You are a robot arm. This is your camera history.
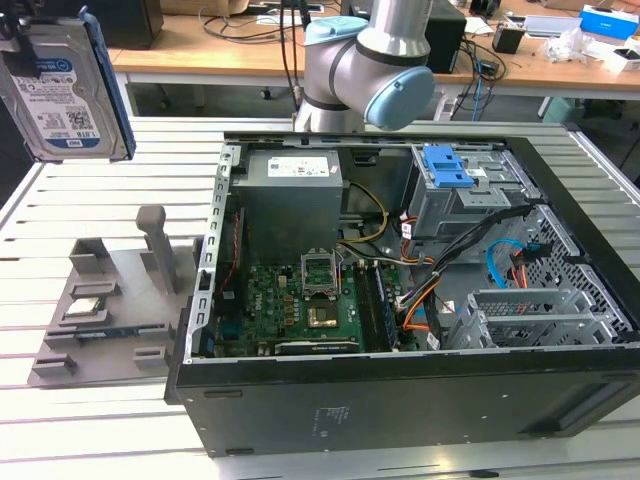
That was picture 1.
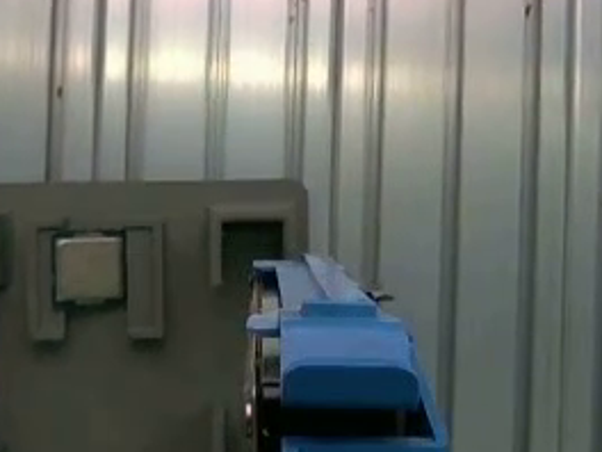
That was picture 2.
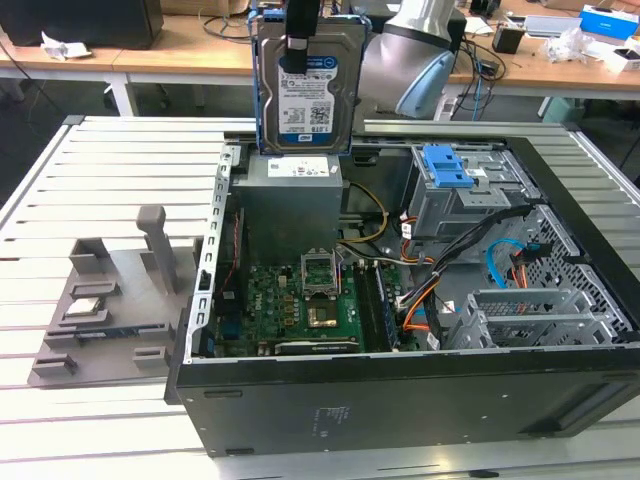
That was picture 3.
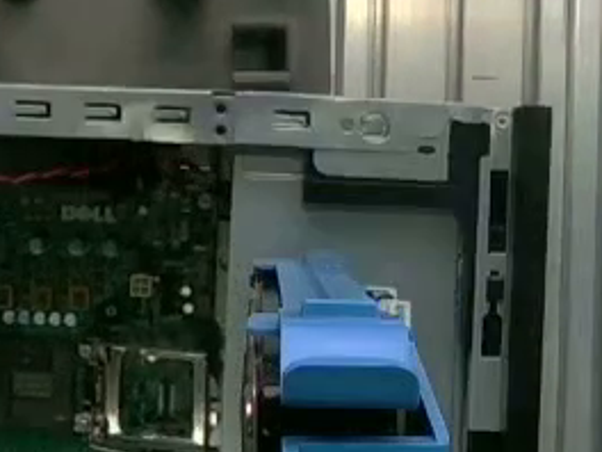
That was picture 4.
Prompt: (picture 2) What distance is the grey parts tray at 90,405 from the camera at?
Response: Depth: 445 millimetres.

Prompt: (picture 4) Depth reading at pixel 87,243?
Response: Pixel 87,243 sits about 436 millimetres away.

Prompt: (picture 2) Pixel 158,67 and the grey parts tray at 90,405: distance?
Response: Around 170 millimetres.

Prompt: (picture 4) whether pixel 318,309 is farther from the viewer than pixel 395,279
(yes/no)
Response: no

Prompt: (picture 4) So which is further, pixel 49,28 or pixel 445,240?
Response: Farther: pixel 49,28

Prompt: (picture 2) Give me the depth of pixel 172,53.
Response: The camera is 451 millimetres from pixel 172,53.

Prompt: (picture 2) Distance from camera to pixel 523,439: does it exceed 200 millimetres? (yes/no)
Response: yes

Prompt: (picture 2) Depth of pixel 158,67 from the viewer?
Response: 450 millimetres, roughly.

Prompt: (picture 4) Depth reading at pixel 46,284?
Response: I'd estimate 435 millimetres.

